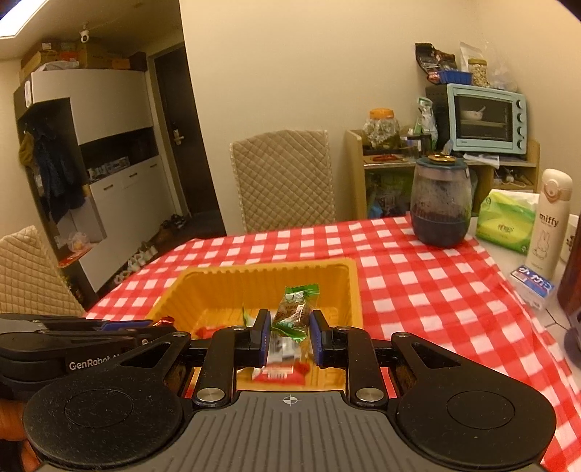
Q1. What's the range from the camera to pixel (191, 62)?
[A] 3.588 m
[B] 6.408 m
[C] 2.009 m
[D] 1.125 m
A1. D

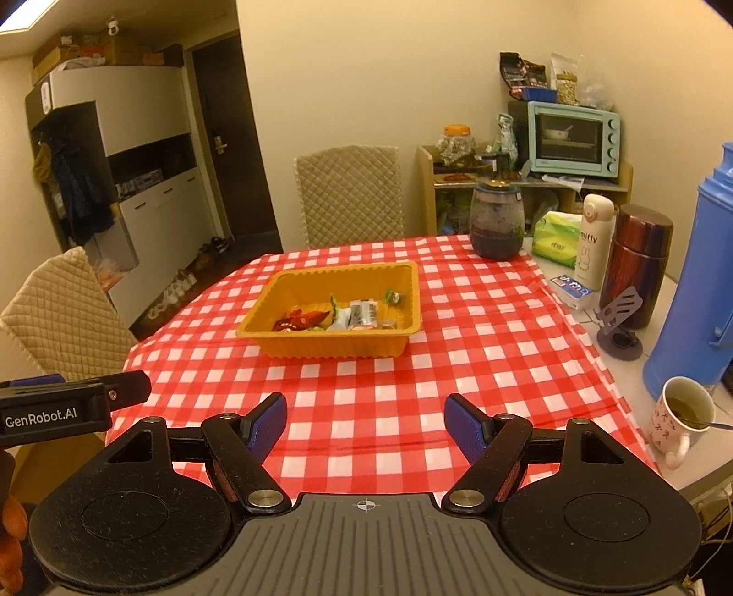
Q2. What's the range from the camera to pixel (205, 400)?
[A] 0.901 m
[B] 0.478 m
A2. B

